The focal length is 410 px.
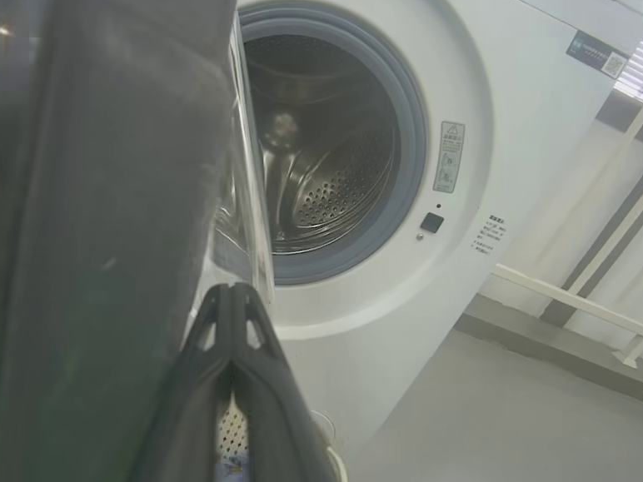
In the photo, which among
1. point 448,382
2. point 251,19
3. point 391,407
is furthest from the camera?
point 448,382

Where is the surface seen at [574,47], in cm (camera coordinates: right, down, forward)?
(25.5, -19.8, 46.4)

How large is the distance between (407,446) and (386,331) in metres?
0.43

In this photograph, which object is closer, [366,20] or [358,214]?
[366,20]

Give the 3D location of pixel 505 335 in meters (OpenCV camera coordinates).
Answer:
(0.637, 0.337, 1.562)

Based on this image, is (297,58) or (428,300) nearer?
(297,58)

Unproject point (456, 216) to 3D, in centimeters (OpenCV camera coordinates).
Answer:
(16.4, -2.9, 54.5)

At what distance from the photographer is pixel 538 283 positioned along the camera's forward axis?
1.66 meters

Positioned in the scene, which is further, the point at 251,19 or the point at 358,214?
the point at 358,214

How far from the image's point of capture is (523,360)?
154.1 centimetres

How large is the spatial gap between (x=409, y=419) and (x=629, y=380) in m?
1.12

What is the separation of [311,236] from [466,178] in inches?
7.82

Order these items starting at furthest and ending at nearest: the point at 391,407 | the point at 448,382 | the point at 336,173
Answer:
the point at 448,382 > the point at 391,407 > the point at 336,173

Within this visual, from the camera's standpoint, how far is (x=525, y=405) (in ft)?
4.09

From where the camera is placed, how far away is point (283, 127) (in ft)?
1.66

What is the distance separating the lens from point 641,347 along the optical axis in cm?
168.4

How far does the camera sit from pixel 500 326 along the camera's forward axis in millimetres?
1556

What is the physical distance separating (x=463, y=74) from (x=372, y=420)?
49.2cm

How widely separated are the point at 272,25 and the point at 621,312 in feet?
5.84

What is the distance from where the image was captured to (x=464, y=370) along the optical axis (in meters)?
1.29

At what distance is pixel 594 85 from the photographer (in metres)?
0.48

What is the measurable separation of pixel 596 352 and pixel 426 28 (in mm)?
1682

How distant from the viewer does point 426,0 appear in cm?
44.7
